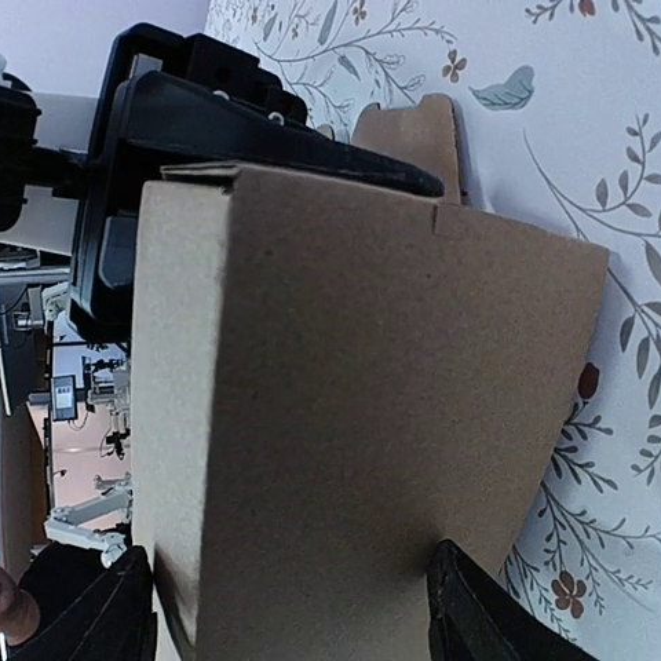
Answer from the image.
Camera distance of the cardboard @ (360, 354)? Tell me briefly.
Around 67 mm.

Give the up/down error between the gripper's forward axis and the cardboard @ (360, 354), measured in the wrist camera view. Tell me briefly.
About 56 mm up.

How far must the arm move sideways so the gripper is aligned with the cardboard @ (360, 354)? Tell me briefly.
About 10 mm to the right.

